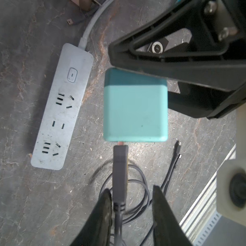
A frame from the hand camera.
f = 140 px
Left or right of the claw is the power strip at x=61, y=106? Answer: It's left for the power strip at x=61, y=106.
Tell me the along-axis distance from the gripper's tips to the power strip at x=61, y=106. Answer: 12 cm more.
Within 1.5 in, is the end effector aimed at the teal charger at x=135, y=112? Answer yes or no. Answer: No
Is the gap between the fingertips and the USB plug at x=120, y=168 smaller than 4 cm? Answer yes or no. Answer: Yes
